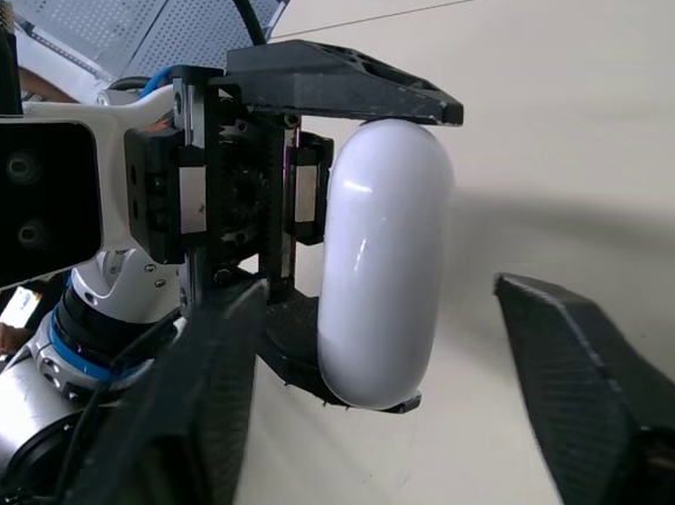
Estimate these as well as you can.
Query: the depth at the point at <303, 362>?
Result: 10.5 centimeters
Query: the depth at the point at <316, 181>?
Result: 15.7 centimeters
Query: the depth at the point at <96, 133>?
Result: 14.1 centimeters
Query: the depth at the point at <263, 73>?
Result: 11.5 centimeters
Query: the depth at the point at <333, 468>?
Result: 23.4 centimeters
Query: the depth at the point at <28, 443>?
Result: 26.7 centimeters
